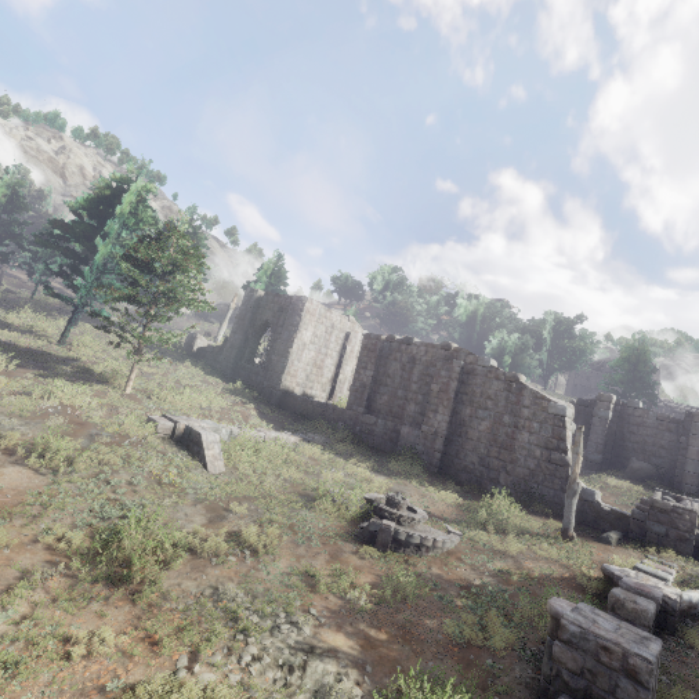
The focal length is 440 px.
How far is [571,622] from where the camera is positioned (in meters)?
7.26

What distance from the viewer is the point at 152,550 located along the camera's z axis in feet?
30.6

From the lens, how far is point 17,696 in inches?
247

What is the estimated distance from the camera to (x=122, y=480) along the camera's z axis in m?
12.4

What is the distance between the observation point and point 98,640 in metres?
7.34

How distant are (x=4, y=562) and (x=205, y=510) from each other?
4.60m

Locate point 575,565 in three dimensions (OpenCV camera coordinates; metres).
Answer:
(6.27, 5.93, 12.33)

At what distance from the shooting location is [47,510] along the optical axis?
10.1 meters

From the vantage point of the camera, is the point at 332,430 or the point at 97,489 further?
the point at 332,430

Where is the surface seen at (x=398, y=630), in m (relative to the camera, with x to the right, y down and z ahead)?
(1.00, 5.47, 9.09)

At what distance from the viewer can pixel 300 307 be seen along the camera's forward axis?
2769 cm

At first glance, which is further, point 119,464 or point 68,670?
point 119,464

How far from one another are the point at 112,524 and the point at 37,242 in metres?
21.3

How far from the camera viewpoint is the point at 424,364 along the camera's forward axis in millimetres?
22194

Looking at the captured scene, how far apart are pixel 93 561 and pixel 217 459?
6346 millimetres

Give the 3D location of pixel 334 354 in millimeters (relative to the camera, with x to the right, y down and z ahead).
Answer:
(-906, 276, 31036)

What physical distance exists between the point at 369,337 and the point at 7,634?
62.4 ft

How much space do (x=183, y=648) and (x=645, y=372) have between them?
4097cm

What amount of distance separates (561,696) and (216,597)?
20.0 feet

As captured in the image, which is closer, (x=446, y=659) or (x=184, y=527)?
(x=446, y=659)

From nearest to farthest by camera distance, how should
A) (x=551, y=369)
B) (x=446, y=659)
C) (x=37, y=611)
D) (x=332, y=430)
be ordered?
(x=37, y=611), (x=446, y=659), (x=332, y=430), (x=551, y=369)

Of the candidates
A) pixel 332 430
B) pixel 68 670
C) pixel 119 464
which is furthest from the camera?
pixel 332 430

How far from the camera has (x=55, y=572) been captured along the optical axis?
8617mm
